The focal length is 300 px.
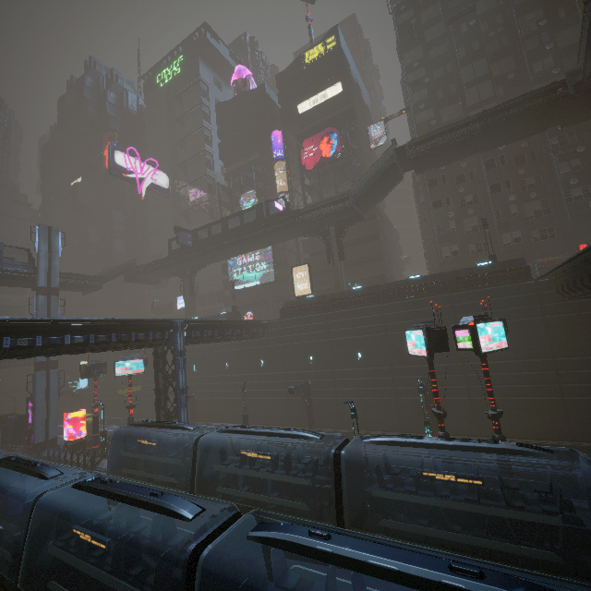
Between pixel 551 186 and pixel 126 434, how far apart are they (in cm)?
4608

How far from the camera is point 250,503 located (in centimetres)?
1528

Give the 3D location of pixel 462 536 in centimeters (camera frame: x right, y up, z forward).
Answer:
(546, -792, 969)

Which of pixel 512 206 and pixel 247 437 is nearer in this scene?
pixel 247 437

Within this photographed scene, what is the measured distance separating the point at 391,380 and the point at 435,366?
4200mm

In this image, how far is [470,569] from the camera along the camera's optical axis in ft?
16.2

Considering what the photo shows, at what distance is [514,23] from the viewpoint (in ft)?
110

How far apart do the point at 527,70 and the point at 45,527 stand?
52.3 m

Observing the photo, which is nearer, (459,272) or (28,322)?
(28,322)

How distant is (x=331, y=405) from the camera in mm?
30672

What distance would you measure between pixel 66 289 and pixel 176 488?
129 ft

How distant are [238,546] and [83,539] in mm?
4963

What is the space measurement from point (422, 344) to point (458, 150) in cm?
2434

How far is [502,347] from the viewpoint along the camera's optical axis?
14.4 metres

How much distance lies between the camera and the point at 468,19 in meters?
35.9

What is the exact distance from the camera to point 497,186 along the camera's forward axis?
33312 millimetres

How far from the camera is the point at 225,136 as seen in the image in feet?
188

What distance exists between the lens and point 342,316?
3080 cm

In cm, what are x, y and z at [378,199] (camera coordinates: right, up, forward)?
(968, 1130, 3459)

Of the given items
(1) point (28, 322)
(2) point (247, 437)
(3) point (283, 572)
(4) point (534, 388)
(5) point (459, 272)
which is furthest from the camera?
(2) point (247, 437)

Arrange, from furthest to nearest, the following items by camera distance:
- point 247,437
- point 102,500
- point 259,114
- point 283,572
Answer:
1. point 259,114
2. point 247,437
3. point 102,500
4. point 283,572

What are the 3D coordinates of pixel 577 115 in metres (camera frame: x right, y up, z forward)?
(24.94, 15.88, 26.12)

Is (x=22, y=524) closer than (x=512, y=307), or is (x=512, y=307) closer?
(x=22, y=524)
